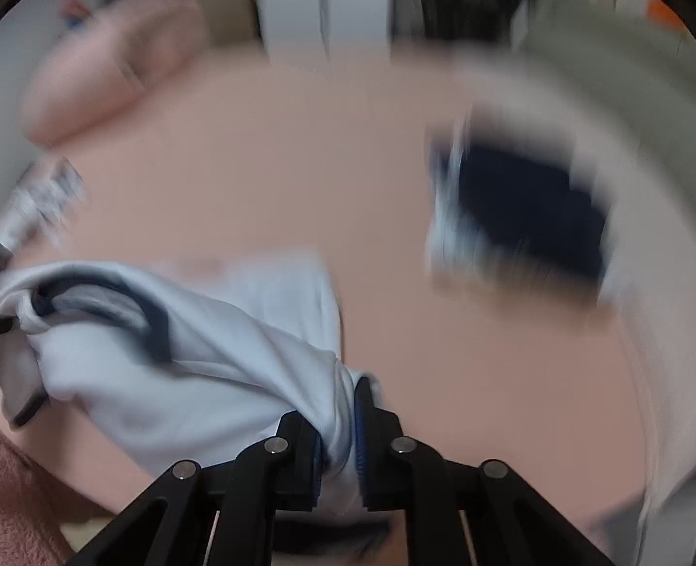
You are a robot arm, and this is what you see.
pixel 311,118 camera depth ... 52.4 centimeters
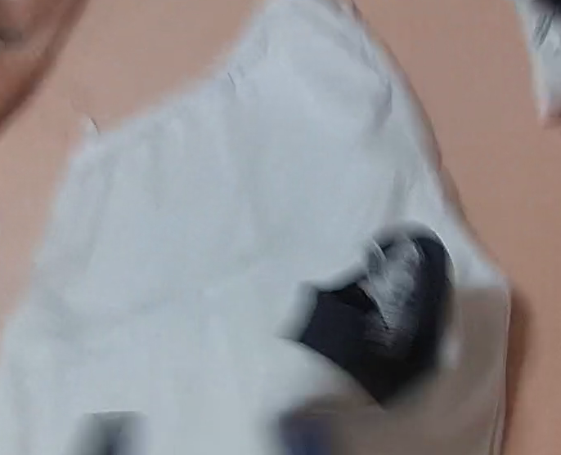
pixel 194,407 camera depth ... 24.3 centimeters
